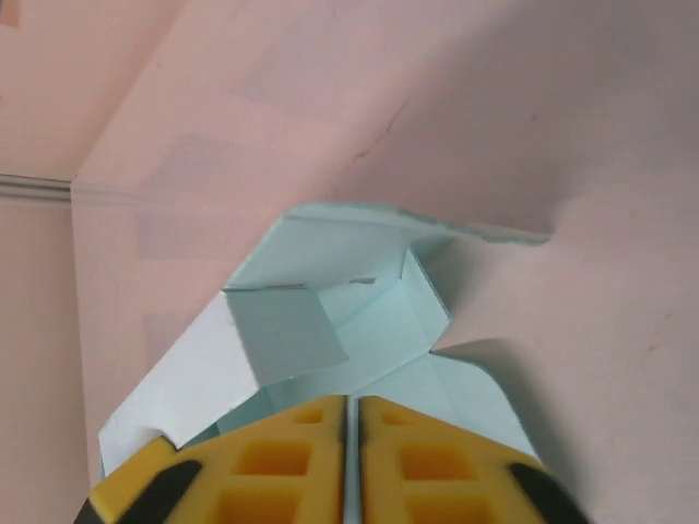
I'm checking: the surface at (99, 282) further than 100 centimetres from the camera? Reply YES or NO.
NO
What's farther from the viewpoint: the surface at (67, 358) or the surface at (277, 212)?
the surface at (67, 358)
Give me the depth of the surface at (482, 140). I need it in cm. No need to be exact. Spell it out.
nineteen centimetres
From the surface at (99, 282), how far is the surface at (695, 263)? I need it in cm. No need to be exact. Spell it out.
sixty-seven centimetres
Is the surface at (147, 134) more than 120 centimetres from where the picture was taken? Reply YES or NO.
NO
